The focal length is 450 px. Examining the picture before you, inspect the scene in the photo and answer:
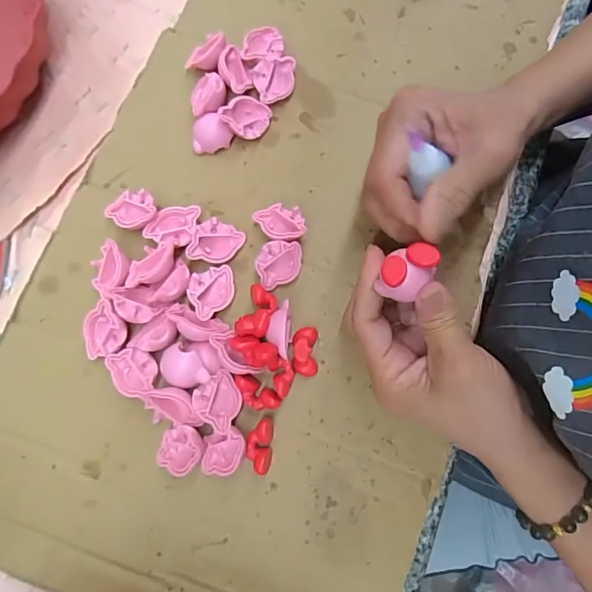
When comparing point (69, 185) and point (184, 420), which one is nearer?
point (184, 420)

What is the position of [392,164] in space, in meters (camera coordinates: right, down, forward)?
(0.052, -0.070, 0.234)

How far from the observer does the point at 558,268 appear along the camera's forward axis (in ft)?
0.672

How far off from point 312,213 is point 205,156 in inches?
3.46

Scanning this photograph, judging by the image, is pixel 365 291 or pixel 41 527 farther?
pixel 41 527

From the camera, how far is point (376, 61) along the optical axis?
1.114ft

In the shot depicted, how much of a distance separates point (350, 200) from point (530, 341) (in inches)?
6.26

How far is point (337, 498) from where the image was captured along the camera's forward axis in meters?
0.281

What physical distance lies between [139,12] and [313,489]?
1.237ft

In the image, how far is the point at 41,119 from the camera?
354mm

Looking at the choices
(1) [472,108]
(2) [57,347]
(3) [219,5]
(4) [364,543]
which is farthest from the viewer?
(3) [219,5]

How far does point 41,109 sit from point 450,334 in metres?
0.334

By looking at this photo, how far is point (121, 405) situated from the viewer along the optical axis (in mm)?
307

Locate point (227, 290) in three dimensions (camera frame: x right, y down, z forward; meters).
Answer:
(-0.044, -0.004, 0.305)

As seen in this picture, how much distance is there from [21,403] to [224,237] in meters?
0.166

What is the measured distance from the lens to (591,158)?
0.203 m

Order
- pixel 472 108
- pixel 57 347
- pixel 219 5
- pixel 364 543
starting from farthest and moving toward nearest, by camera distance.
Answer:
pixel 219 5 → pixel 57 347 → pixel 364 543 → pixel 472 108

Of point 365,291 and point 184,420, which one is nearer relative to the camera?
point 365,291

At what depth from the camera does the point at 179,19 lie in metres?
0.357

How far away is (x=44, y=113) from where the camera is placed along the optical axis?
0.354m

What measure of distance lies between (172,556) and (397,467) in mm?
144

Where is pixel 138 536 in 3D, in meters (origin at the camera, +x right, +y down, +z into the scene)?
(-0.092, 0.144, 0.286)

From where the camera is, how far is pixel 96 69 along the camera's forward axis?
1.184 ft
